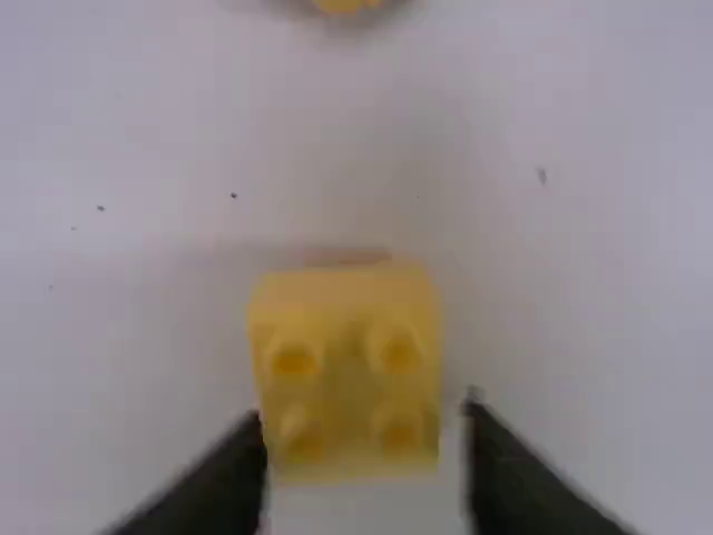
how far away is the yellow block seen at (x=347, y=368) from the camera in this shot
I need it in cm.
7.2 centimeters
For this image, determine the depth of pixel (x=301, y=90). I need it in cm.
8.8 centimeters
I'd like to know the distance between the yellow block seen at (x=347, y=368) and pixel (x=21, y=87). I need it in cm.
9.2 centimeters
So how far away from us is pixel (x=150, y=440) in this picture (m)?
0.118 meters
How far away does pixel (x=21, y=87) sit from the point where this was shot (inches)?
3.6 inches
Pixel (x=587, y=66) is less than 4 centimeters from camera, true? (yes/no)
No
